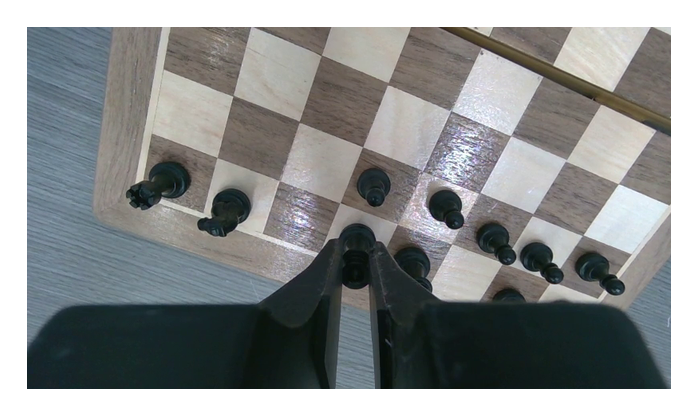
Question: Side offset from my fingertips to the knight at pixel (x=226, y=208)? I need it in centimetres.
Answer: 5.7 centimetres left

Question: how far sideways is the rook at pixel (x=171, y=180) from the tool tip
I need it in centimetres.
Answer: 8.2 centimetres left

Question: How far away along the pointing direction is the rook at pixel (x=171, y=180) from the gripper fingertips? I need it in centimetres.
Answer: 2.6 centimetres

